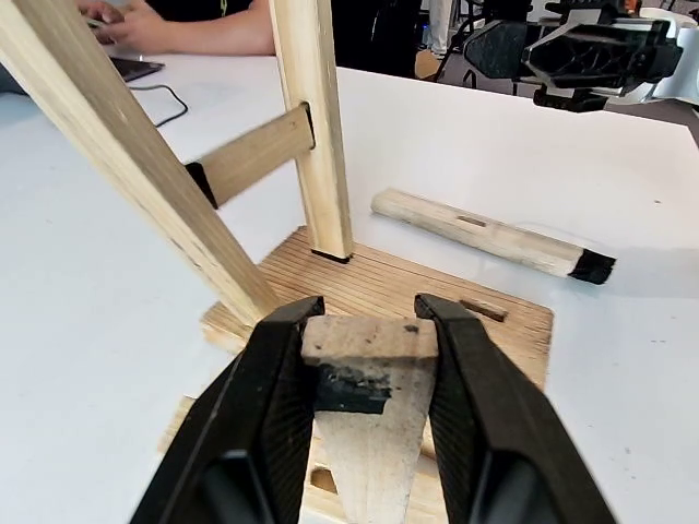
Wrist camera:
Operator: Find the depth of the surface at (x=261, y=326). Use centimetres.
Robot: approx. 7.5 cm
Operator: depth of the surface at (x=399, y=475)
Use centimetres.
Robot: approx. 10.3 cm
Operator: Depth comparison between the surface at (x=535, y=372) and the surface at (x=383, y=502): which is farther?
Robot: the surface at (x=535, y=372)
Operator: Please determine how far apart the surface at (x=261, y=326) and the surface at (x=452, y=332) are. Use centimetres.
Robot: approx. 4.3 cm
Operator: Distance from camera: which is greater, the surface at (x=297, y=305) or the surface at (x=287, y=33)?
Robot: the surface at (x=287, y=33)
Operator: How far does the camera sit from the surface at (x=452, y=332) (centimetres)?
Robot: approx. 7.3 cm
